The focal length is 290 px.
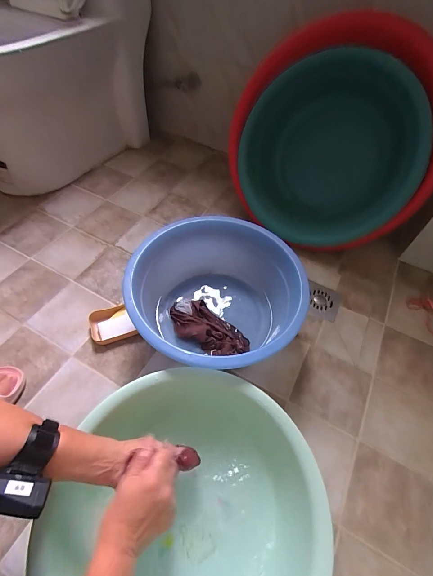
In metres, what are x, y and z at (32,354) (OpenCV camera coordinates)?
(-0.401, 0.145, 0.631)

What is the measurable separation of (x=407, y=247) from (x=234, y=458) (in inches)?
29.35

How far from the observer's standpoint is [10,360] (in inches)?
24.29

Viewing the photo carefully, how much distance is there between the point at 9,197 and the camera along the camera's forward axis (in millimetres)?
924

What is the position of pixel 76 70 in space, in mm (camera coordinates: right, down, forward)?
(-377, -586, 780)

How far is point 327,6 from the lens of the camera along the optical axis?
2.626 ft

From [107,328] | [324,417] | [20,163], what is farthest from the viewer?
[20,163]

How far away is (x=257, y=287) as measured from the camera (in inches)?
29.06

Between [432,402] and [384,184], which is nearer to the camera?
[432,402]

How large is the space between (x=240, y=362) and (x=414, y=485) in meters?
0.394

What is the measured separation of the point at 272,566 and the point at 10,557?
0.397m

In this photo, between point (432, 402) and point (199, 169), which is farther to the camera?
point (199, 169)

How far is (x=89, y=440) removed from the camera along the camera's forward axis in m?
0.385

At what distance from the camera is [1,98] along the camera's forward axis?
2.495ft

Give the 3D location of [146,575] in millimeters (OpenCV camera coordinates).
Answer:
(-100, 412, 415)

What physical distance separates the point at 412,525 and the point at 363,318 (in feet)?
1.343

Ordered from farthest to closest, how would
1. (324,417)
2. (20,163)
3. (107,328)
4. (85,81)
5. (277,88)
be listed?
(20,163) → (85,81) → (277,88) → (107,328) → (324,417)

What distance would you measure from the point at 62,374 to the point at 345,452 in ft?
1.908

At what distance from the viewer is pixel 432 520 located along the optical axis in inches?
19.30

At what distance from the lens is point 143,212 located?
3.037 ft

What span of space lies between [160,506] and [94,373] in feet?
1.111

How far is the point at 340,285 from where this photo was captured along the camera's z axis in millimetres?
793

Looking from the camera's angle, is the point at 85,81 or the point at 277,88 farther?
the point at 85,81
